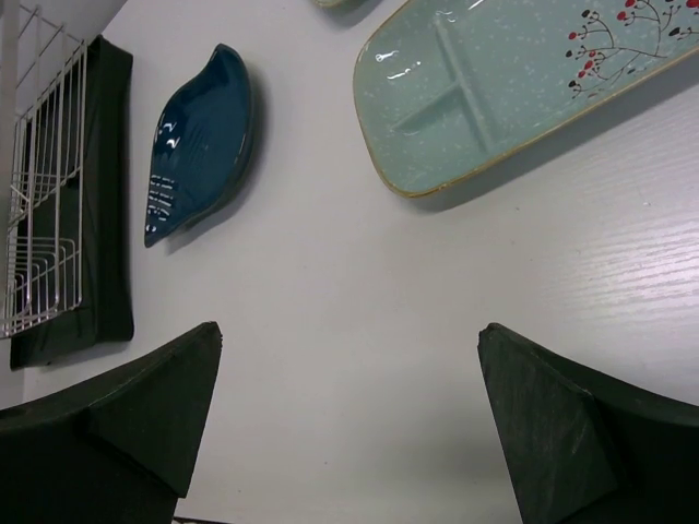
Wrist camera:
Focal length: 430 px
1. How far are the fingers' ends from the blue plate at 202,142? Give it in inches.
roughly 14.2 inches
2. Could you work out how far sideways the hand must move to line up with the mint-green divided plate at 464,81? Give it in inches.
right 2.8 inches
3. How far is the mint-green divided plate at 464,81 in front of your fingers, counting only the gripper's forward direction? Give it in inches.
roughly 7.1 inches
